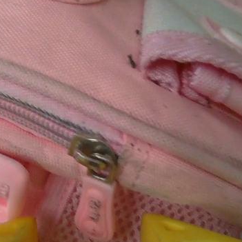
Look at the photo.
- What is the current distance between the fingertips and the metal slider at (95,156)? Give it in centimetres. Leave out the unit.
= 2.9
